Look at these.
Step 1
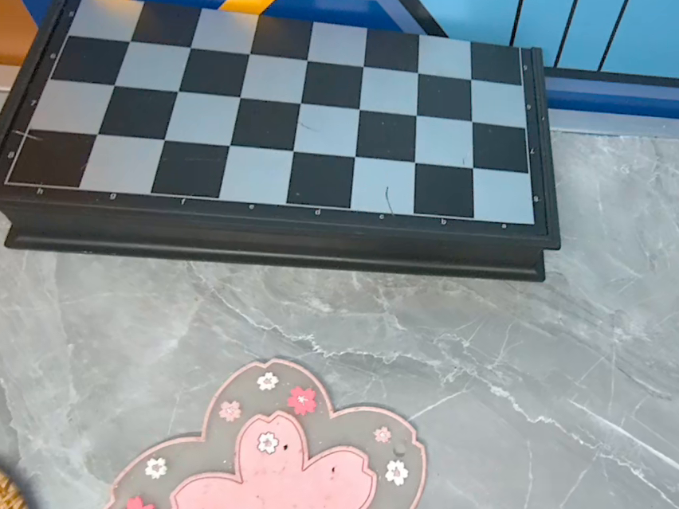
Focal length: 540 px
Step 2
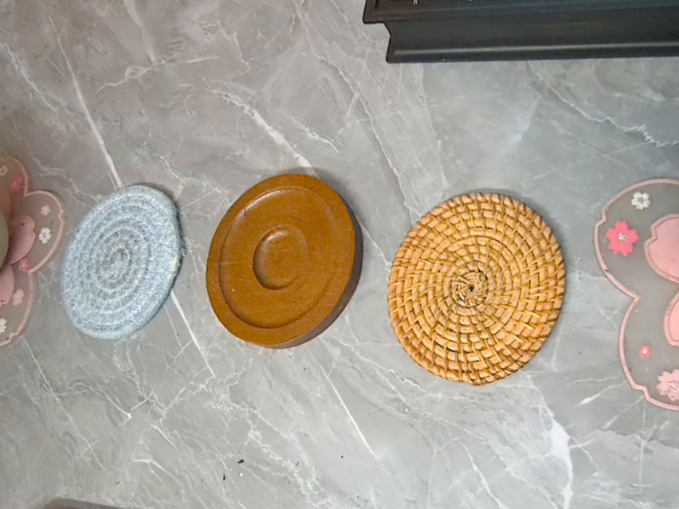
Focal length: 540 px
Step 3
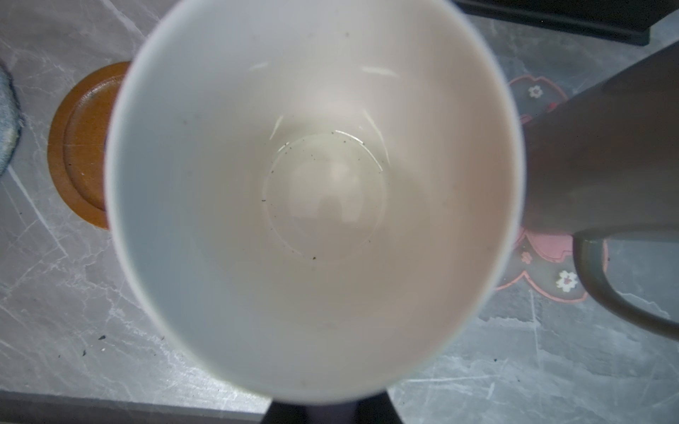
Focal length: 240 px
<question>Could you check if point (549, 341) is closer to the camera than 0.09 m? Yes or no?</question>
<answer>No</answer>
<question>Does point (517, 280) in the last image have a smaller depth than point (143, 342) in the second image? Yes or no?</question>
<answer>Yes</answer>
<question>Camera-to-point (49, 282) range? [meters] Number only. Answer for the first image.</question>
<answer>0.350</answer>
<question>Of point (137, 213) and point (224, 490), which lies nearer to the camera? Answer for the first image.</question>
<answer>point (224, 490)</answer>
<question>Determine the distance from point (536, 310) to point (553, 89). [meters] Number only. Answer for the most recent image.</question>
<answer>0.154</answer>
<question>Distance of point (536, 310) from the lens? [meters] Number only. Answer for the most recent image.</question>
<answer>0.169</answer>
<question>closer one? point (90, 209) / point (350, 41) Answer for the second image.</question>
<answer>point (350, 41)</answer>
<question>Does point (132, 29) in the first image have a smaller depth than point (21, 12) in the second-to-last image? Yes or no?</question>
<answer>Yes</answer>
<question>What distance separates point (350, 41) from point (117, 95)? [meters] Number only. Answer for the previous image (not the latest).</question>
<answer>0.207</answer>
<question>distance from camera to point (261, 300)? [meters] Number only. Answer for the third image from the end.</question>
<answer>0.334</answer>
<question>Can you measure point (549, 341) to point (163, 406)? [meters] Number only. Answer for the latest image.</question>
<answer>0.268</answer>
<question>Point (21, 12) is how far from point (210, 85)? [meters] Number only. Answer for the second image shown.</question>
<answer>0.249</answer>
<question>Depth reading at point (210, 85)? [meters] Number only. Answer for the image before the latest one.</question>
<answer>0.462</answer>
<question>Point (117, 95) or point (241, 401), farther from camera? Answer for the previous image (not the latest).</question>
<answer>point (117, 95)</answer>
